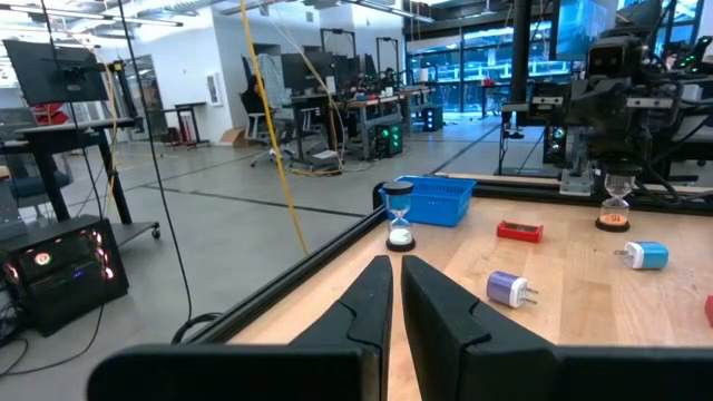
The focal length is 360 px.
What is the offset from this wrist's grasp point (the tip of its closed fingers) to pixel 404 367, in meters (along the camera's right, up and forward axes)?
(0.031, -0.129, 0.218)

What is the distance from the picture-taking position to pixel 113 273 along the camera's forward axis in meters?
2.091

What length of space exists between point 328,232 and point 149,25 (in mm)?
5140

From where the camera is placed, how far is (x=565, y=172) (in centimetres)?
77.3

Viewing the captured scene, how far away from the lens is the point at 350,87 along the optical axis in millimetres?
4602

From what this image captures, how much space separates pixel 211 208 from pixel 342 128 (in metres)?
1.884

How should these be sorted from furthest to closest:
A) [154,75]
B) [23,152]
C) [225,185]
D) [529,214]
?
[154,75] > [225,185] > [23,152] > [529,214]

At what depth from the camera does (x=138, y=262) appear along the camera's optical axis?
8.361 ft

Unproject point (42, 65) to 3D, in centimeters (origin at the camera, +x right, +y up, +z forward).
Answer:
(-188.8, 83.2, 213.1)

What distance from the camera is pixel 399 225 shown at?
55.8 centimetres

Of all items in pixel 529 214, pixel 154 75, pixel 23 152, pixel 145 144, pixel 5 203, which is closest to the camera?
pixel 529 214

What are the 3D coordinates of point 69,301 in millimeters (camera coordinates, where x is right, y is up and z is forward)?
(-1561, -521, 1923)

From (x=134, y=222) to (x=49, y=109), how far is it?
1.160 m

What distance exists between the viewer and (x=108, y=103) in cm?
245.0

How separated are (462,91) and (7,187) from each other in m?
4.879

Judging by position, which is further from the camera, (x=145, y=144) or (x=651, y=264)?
(x=145, y=144)

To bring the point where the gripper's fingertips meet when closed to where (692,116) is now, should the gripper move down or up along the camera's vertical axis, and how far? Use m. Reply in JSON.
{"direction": "up", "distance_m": 0.242}

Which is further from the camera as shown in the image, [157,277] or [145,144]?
[145,144]

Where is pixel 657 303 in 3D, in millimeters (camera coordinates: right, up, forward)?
(318, -105, 380)

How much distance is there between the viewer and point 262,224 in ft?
9.642

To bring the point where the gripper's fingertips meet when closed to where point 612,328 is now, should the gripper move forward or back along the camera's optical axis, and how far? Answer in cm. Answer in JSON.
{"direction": "forward", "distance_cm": 24.2}

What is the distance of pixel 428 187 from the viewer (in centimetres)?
70.4

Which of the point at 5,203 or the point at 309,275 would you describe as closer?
the point at 309,275

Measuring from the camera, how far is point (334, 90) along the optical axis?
14.516 ft

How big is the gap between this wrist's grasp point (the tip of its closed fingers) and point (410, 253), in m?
0.440

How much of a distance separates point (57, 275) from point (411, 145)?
14.194 feet

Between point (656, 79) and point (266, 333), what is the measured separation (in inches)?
22.59
